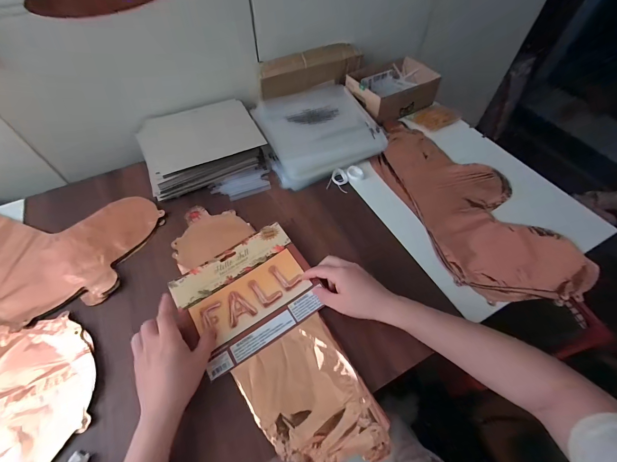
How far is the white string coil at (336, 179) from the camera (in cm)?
54.6
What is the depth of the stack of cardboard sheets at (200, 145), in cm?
56.4
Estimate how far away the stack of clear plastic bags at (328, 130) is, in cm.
60.2
